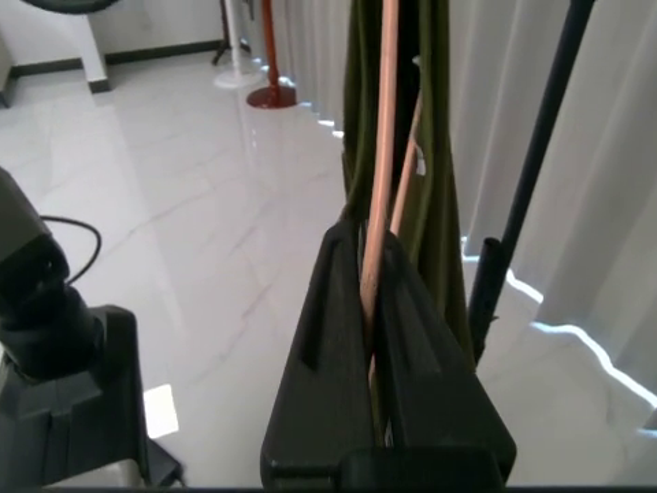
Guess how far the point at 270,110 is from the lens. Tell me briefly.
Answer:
Roughly 9.5 ft.
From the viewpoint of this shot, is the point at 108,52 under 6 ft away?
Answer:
nope
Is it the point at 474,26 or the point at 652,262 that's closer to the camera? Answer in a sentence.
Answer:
That would be the point at 652,262.
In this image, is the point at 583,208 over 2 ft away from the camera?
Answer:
yep
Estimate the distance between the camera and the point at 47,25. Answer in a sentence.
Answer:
The depth is 11.0 ft.
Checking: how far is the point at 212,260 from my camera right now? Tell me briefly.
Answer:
Somewhere near 5.7 ft.
